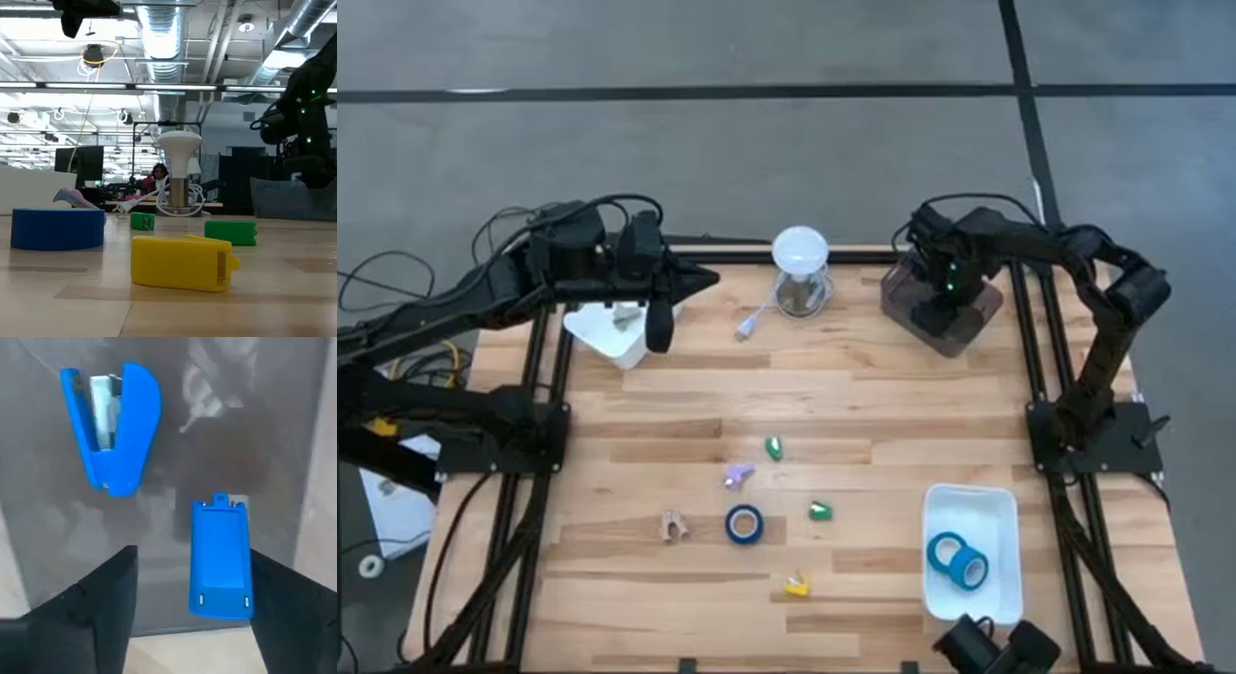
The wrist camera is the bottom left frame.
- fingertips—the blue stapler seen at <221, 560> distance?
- 25mm.
